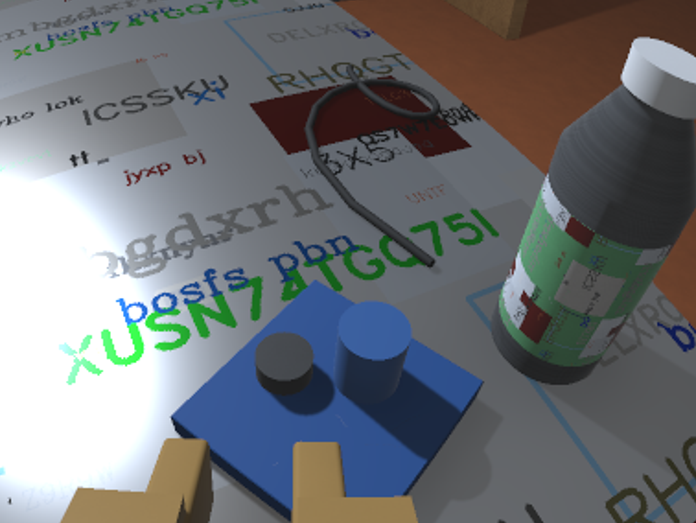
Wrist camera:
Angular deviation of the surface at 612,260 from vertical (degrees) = 0
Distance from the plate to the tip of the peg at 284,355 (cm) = 1.1
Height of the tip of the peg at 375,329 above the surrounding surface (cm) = 3.0
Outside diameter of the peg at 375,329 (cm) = 2.6
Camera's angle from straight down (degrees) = 44
